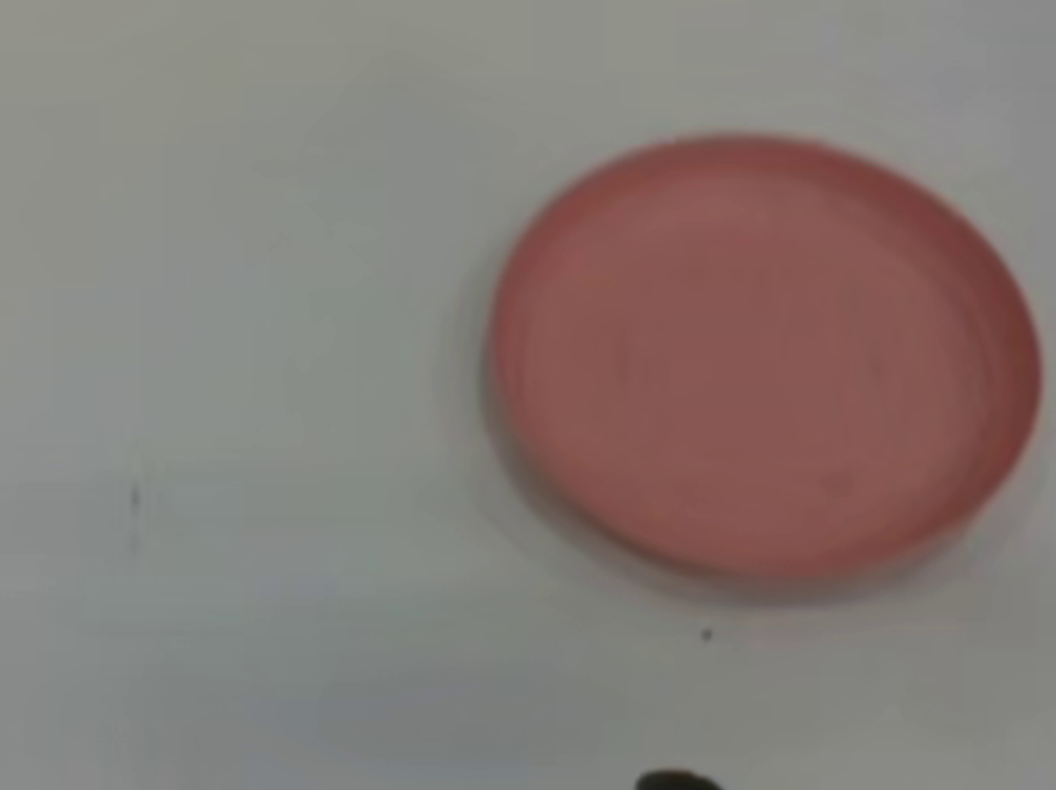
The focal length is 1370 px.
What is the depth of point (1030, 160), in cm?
56.5
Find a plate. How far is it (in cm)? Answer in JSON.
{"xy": [764, 356], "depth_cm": 51.5}
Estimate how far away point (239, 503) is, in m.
0.50
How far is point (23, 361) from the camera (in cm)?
52.9
